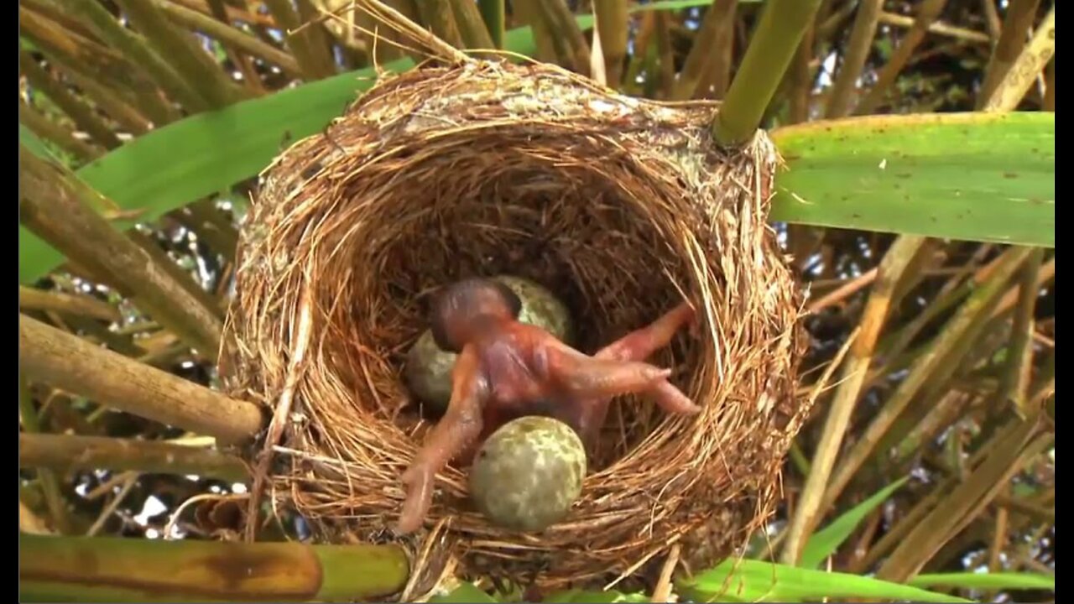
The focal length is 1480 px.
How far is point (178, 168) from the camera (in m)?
0.218
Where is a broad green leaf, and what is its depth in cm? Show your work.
Position in the image: (793, 585)
Edges: (681, 583), (967, 600)
Span in the image = √((967 − 681)² + (600 − 583)²) = 287 px
Physical span ≈ 4.2 cm
Distance from the camera = focal length × physical span / span in the image = 1480 × 4.2 / 287 = 21.7 cm
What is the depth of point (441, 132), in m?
0.237
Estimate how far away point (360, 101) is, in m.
0.236
